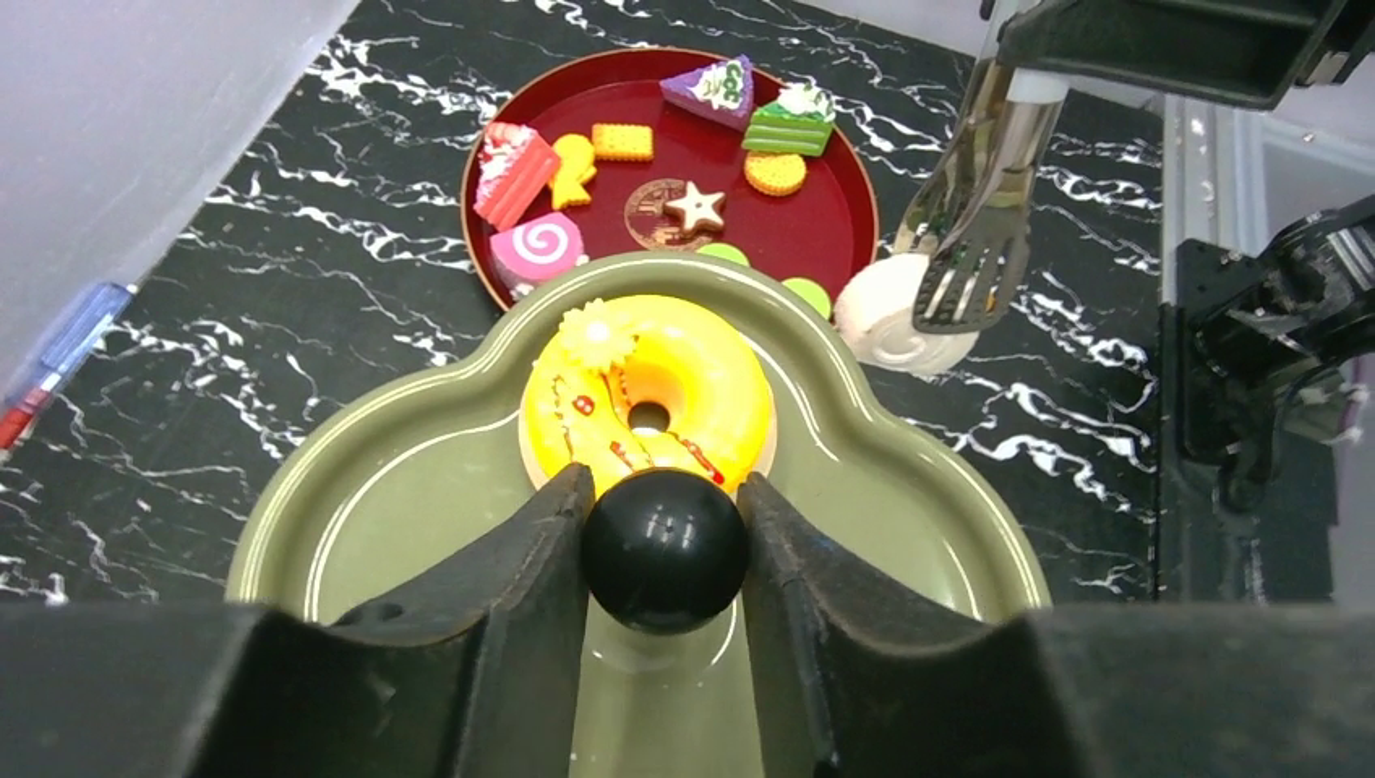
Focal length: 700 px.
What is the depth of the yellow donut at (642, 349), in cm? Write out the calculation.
Actual size ≈ 6.2 cm
Opposite edges: (525, 397), (770, 391)
Apparent size = √((770 - 525)² + (397 - 391)²) = 245 px
Depth = focal length × actual size / apparent size = 700 × 6.2 / 245 = 17.7 cm
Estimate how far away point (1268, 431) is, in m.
0.49
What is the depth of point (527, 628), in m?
0.08
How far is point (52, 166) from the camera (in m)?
0.41
